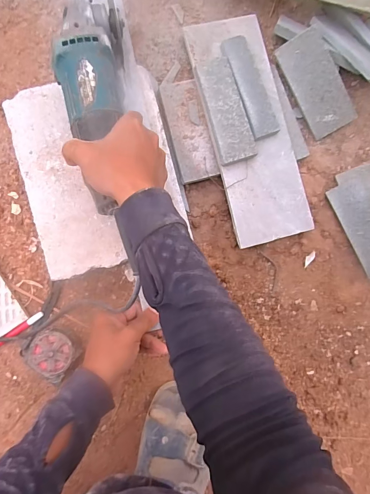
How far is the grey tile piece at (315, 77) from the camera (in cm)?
51.1
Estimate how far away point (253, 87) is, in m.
0.486
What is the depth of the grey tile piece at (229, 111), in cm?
49.0
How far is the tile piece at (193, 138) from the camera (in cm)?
50.1
